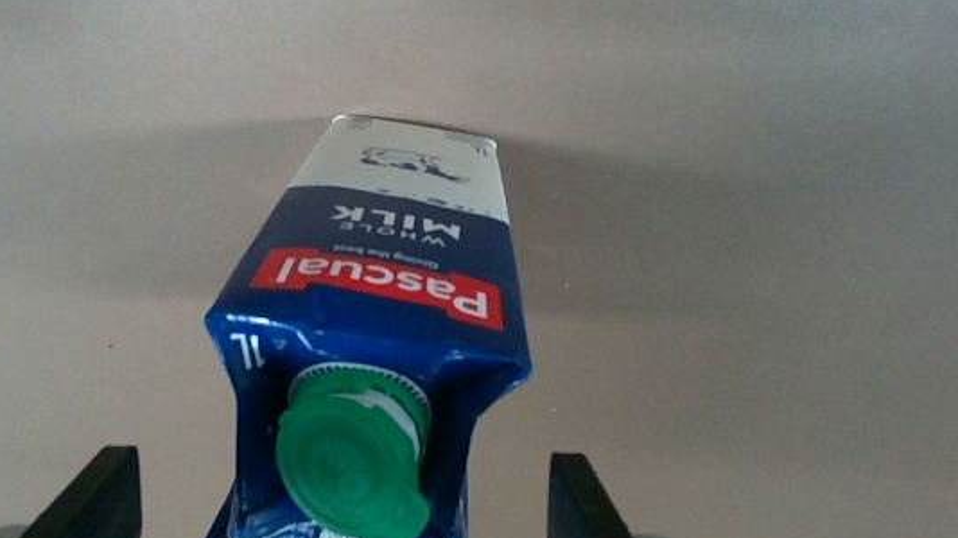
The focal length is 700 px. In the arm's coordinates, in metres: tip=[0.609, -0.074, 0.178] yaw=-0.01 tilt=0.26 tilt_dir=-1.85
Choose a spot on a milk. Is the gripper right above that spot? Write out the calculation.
Milk: pixel (368, 382)
Going straight down, the gripper lands at: (345, 491)
Gap right in the image ≈ 0.007 m
Gap up in the image ≈ 0.035 m
Image right, in the arm's axes = (cos(yaw), sin(yaw)) = (cos(-0.01), sin(-0.01)) = (1.000, -0.010)
Image up, in the arm's axes = (-sin(yaw), cos(yaw)) = (0.010, 1.000)
Move = gap right × image right + gap up × image up = 0.007 × (1.000, -0.010) + 0.035 × (0.010, 1.000) = (0.007, 0.035) m
New position = tip + move = (0.609, -0.074) + (0.007, 0.035) = (0.616, -0.039) m
Distance to move = √(0.007² + 0.035²) = 0.036 m
Lined up (within 0.02 m)? 0.036 ≥ 0.02, so no
